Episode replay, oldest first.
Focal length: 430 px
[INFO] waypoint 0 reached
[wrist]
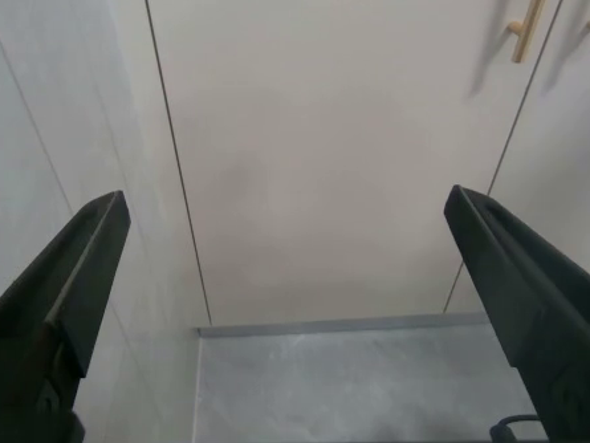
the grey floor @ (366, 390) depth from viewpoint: 78.4 cm
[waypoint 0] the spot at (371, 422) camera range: 74.3 cm
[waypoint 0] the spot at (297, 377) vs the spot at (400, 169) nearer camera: the spot at (400, 169)
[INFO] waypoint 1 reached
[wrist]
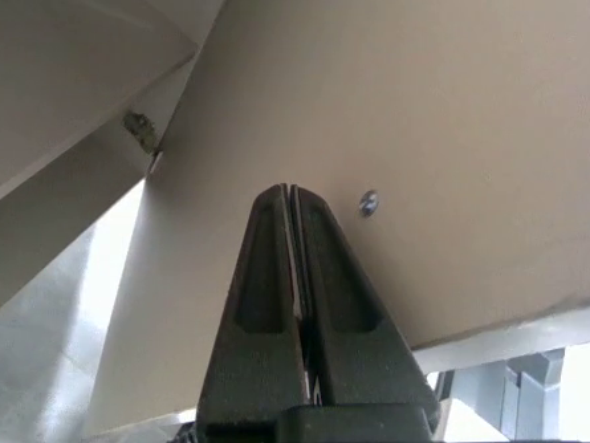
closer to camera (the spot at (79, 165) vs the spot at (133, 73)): the spot at (133, 73)
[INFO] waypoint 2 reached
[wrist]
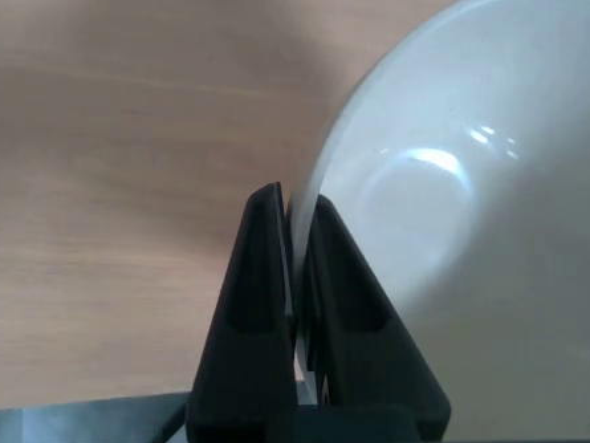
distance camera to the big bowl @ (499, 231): 18.9 cm
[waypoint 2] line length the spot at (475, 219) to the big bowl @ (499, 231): 1.1 cm
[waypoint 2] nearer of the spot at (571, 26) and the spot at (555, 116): the spot at (571, 26)
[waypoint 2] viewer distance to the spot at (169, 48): 19.9 cm
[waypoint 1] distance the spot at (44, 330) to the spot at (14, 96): 46.5 cm
